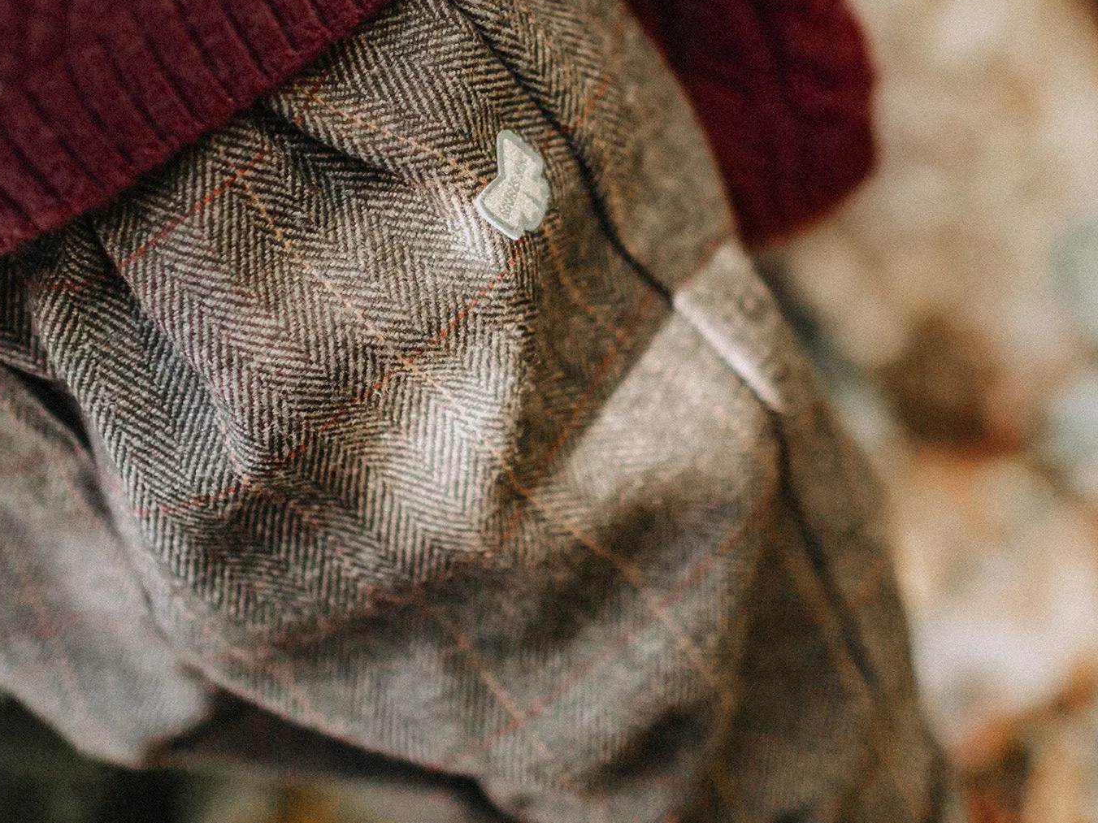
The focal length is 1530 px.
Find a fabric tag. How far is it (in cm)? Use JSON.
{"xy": [516, 188], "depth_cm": 32.3}
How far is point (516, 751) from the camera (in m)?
0.37
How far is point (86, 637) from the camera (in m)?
0.39
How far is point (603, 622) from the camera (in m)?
0.37
